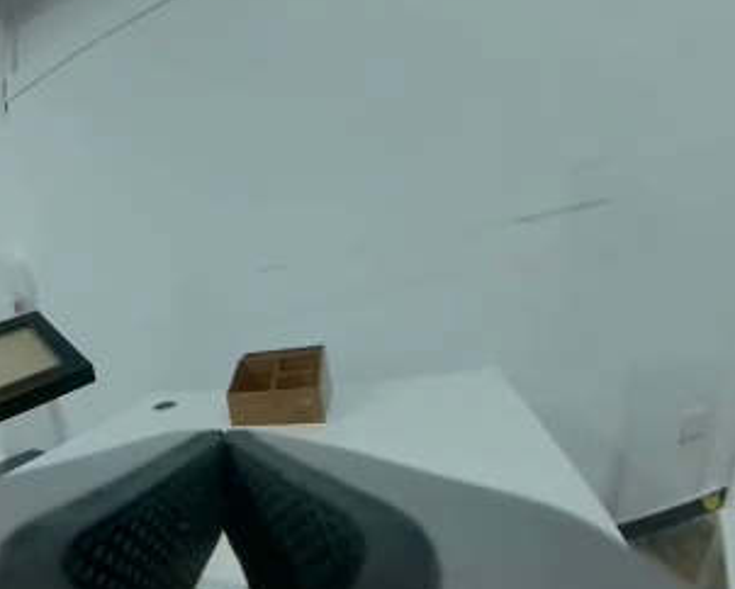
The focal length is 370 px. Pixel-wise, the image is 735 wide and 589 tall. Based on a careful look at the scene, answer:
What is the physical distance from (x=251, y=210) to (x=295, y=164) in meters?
0.19

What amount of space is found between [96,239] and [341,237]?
0.90 meters

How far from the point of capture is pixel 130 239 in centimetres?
106.3

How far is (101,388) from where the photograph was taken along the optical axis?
1.14 m

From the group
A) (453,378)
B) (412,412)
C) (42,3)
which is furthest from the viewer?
(42,3)

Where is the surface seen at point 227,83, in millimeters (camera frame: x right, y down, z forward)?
(-402, -672, 990)

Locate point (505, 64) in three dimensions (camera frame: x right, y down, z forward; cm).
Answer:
(42.6, -61.1, 96.3)

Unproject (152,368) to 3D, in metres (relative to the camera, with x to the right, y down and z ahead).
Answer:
(-0.716, 0.281, 1.113)

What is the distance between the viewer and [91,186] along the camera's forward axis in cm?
104.6

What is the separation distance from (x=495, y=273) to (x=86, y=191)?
139.8cm

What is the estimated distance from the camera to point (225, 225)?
1042 millimetres

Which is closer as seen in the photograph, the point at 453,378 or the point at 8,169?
the point at 453,378

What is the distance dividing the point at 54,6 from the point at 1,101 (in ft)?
1.84

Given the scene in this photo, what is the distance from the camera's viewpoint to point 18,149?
1.04 metres

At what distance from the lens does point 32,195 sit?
1064mm

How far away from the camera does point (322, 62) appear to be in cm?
97.5

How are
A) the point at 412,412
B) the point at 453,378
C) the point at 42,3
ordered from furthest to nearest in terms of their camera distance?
the point at 42,3 → the point at 453,378 → the point at 412,412

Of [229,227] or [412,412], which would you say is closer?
[412,412]

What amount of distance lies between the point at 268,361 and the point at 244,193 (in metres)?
0.54

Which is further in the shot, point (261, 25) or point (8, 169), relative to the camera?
point (8, 169)

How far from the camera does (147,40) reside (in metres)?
0.97

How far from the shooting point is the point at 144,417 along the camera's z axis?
0.74 m

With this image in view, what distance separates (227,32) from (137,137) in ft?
1.59
